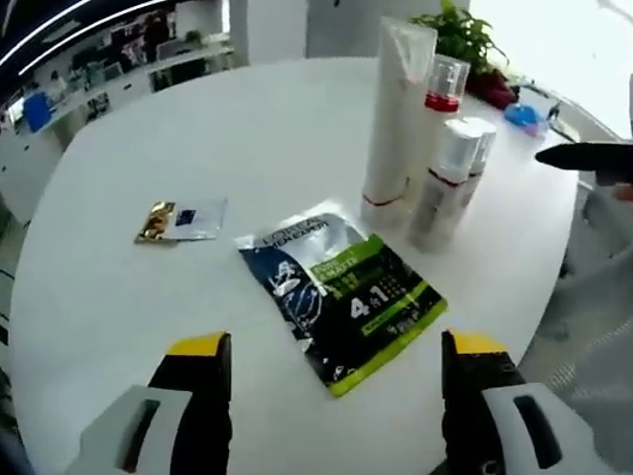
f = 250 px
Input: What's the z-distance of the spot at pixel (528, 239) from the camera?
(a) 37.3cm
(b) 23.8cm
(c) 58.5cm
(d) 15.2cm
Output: b
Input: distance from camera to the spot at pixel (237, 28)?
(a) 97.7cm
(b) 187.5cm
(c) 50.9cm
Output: b
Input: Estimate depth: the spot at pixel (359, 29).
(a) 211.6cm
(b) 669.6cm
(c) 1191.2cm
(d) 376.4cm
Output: a
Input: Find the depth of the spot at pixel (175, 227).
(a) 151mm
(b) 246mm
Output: b
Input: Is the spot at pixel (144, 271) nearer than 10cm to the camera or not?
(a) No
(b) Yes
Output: a
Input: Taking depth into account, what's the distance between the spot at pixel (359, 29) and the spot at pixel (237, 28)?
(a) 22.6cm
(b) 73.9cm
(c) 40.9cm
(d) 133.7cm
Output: d
